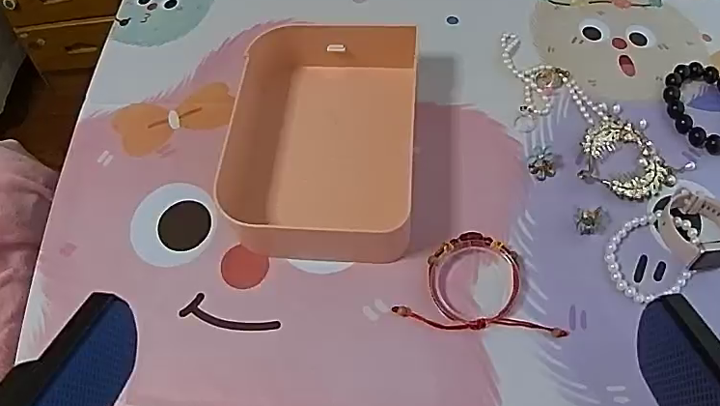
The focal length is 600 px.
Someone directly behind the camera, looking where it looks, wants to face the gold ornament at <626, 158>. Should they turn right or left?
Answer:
Right
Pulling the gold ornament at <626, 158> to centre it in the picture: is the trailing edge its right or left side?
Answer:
Right
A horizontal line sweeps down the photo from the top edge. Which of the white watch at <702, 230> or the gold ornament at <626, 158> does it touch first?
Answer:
The gold ornament
